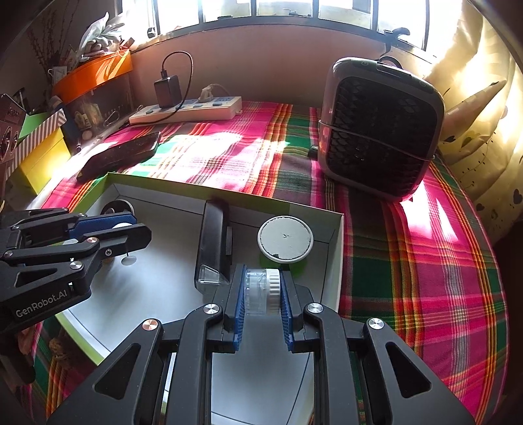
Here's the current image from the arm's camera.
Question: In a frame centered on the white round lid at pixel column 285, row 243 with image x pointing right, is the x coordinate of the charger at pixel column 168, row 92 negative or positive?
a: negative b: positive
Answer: a: negative

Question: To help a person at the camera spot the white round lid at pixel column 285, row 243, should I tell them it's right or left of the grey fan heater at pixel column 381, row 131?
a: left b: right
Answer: a: left

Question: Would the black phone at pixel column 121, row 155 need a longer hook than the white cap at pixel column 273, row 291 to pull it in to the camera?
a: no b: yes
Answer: b: yes

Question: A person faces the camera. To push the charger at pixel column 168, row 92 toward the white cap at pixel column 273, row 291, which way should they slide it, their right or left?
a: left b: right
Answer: a: left

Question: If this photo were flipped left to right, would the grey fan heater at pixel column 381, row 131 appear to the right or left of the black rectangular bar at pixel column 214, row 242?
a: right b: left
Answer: b: left

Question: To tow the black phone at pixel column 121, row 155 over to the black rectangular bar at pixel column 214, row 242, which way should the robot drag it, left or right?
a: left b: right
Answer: b: right

